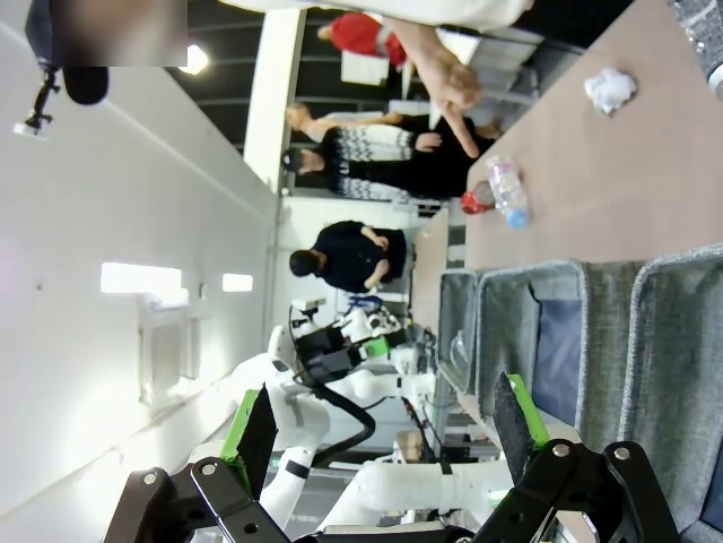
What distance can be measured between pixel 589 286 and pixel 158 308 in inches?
117.32

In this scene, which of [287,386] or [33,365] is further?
[33,365]

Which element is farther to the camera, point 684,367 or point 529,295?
point 529,295

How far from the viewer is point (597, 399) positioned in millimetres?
309

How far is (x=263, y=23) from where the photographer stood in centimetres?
552.3

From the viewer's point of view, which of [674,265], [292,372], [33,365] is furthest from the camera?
[33,365]

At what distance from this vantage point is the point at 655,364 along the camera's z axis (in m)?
0.229

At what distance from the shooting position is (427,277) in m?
2.225

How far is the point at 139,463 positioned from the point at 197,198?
2.230m

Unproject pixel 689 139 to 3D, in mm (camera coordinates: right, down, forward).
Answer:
(280, -121, 254)

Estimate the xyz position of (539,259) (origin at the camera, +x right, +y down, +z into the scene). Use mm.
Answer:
(274, -34, 590)

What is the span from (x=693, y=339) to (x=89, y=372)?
246.1 centimetres

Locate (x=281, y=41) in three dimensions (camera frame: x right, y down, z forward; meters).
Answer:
(-1.192, -3.707, 5.565)

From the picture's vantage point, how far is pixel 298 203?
6.354 m

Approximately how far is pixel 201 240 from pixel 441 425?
270.6 cm

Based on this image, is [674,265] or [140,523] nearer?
[140,523]

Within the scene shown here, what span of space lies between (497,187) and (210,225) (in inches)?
139.66

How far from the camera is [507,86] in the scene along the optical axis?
2.857 metres

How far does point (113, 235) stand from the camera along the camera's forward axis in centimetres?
215.9

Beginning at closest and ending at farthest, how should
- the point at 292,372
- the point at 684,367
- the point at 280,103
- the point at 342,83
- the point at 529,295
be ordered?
the point at 684,367 < the point at 529,295 < the point at 292,372 < the point at 280,103 < the point at 342,83

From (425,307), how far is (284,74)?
16.077ft

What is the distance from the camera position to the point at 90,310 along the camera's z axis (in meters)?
1.948

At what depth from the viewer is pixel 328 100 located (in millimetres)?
6165
